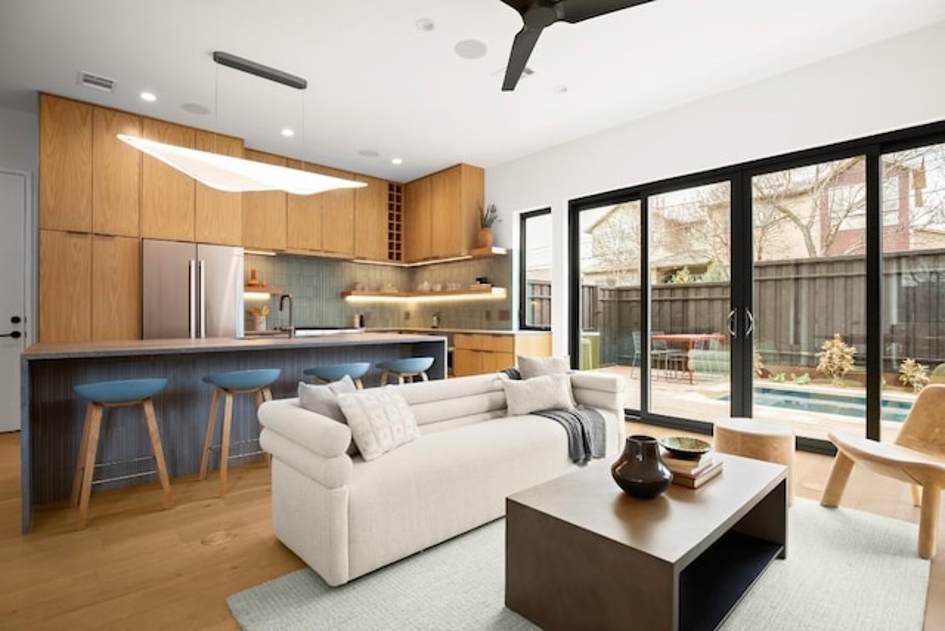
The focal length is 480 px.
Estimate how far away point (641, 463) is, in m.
1.865
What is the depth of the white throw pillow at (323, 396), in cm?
237.7
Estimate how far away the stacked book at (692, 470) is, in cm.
202.9
